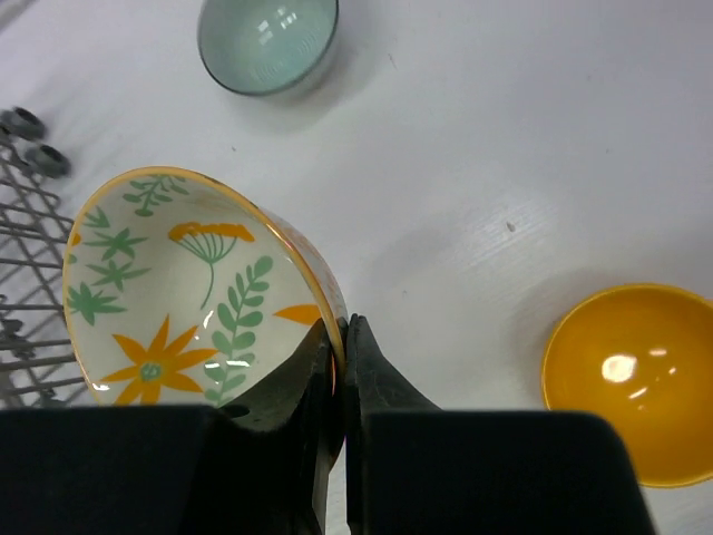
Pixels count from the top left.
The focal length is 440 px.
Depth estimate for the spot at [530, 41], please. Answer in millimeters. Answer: Roughly 327 millimeters.
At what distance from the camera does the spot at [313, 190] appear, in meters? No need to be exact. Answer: Roughly 0.36 meters.
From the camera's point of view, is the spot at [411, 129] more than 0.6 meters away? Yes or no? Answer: No.
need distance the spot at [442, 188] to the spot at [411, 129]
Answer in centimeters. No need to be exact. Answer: Roughly 5 centimeters.
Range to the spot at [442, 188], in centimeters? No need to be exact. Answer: Roughly 34 centimeters.
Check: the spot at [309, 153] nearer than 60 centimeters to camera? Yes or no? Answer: Yes.
